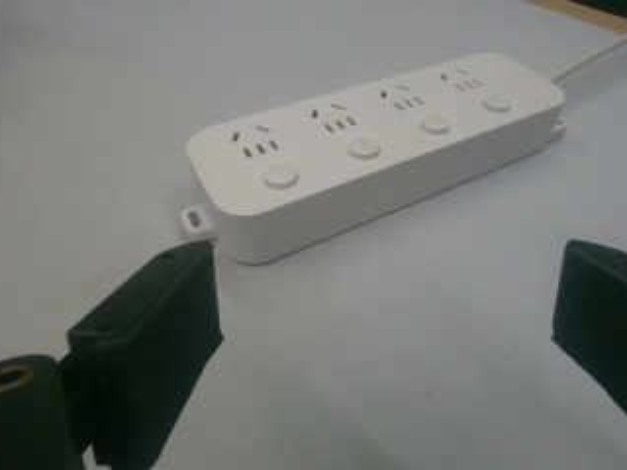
Q1. Distance, the point at <626, 359> to the point at <14, 284> in mm?
A1. 215 mm

Q2. Distance, the point at <277, 404> to the point at <571, 108> in mm?
A2. 267 mm

Q3. Distance, the point at <518, 132> to the point at <302, 400> in mm?
A3. 174 mm

Q4. nearer the camera? the point at <626, 359> or the point at <14, 284>
A4. the point at <626, 359>

Q5. Tell me the distance between the camera and the point at <571, 108>. Report lengths in mm.
A5. 275 mm

Q6. From where this photo was taken, how far away is the point at <277, 404> in mm?
A6. 151 mm

Q7. Compute the depth of the point at <87, 181> in camera coordinates. Report lengths in mm.
A7. 231 mm

